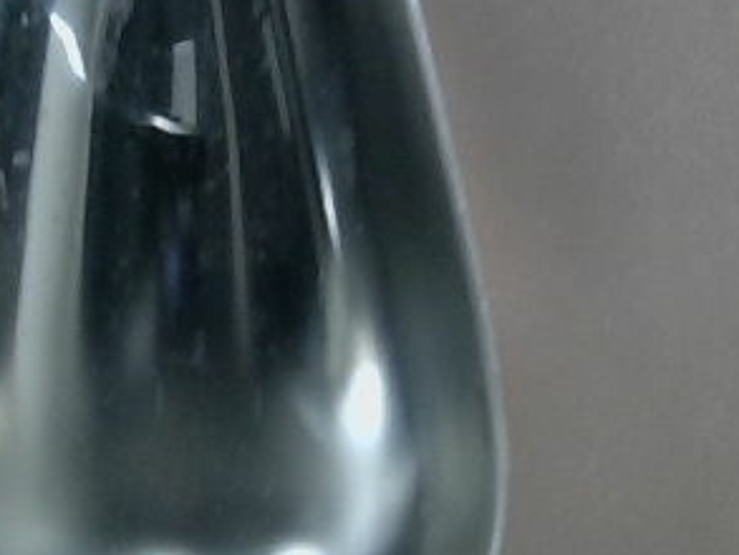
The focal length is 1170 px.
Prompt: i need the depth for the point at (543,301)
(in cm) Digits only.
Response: 22.4

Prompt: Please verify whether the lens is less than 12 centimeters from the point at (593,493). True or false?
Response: false

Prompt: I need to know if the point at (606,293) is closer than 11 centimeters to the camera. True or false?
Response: false

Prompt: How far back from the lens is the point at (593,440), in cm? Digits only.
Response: 22.8

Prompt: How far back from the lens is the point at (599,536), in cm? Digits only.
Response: 23.0

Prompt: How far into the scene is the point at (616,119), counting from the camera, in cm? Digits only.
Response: 22.3

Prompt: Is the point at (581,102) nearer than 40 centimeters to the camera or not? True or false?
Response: true

